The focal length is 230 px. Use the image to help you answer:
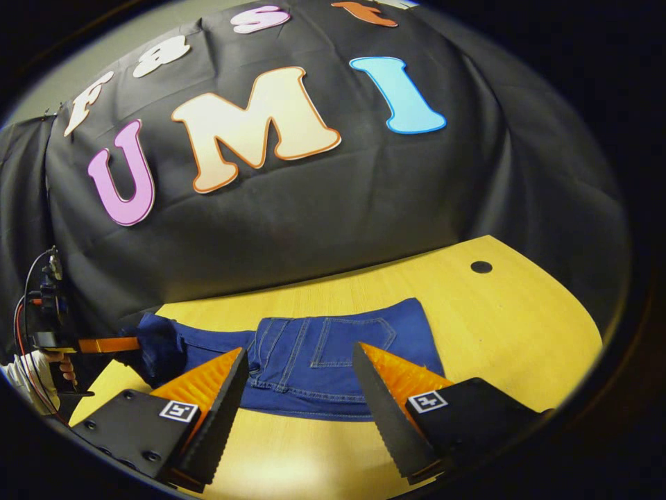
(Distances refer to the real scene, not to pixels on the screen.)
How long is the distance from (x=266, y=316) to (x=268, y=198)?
1.078 ft

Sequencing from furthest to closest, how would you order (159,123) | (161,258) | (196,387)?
(161,258)
(159,123)
(196,387)

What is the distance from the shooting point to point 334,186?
19.65 inches

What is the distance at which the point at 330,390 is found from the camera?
0.256m

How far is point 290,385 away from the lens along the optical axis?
0.275 m

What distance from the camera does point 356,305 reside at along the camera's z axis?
1.541 ft

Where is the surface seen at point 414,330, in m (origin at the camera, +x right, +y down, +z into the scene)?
(0.133, 0.141, 0.311)

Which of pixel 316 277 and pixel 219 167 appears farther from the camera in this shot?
pixel 316 277

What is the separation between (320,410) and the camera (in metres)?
0.235

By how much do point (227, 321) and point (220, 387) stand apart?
510mm

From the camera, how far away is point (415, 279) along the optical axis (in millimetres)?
502

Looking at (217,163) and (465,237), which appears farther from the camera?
(465,237)

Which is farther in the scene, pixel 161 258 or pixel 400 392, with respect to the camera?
pixel 161 258

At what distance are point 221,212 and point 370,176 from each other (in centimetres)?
37.7

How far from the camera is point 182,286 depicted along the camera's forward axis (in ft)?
1.957

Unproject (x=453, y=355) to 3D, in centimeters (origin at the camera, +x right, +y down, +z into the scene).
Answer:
(20.0, 18.3, 27.4)

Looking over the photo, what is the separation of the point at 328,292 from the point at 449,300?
295 mm

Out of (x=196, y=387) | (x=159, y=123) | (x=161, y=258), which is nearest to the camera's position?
(x=196, y=387)

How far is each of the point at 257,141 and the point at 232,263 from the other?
0.377 meters

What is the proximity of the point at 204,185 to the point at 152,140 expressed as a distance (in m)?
0.241

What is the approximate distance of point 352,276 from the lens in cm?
59.8

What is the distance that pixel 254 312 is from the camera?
534 millimetres

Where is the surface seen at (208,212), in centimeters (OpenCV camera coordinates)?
(-30.9, -11.0, 48.4)
